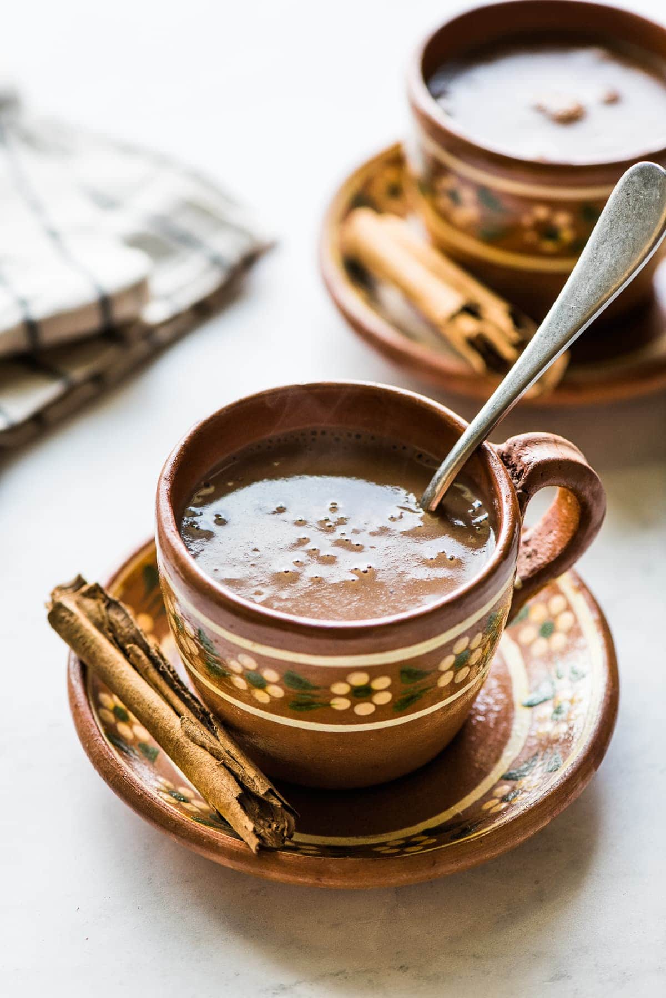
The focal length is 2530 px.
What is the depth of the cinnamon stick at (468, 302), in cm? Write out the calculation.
Endpoints: (351, 212), (552, 389)
Real size ≈ 8.2 cm
Apparent size = √((552 − 351)² + (389 − 212)²) = 268 px
Distance from the camera = focal length × real size ÷ apparent size = 2530 × 8.2 ÷ 268 = 77.4 cm
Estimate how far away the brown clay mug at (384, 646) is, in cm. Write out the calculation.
Endpoints: (155, 517), (604, 517)
Real size ≈ 10.9 cm
Apparent size = 604 − 155 = 449 px
Distance from the camera = focal length × real size ÷ apparent size = 2530 × 10.9 ÷ 449 = 61.4 cm
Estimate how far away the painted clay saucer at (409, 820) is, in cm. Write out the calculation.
Endpoints: (68, 696), (614, 734)
Real size ≈ 13.8 cm
Apparent size = √((614 − 68)² + (734 − 696)²) = 547 px
Distance from the camera = focal length × real size ÷ apparent size = 2530 × 13.8 ÷ 547 = 63.8 cm
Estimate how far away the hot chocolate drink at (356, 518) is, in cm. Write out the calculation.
Endpoints: (186, 508), (489, 555)
Real size ≈ 7.7 cm
Apparent size = √((489 − 186)² + (555 − 508)²) = 307 px
Distance from the camera = focal length × real size ÷ apparent size = 2530 × 7.7 ÷ 307 = 63.5 cm
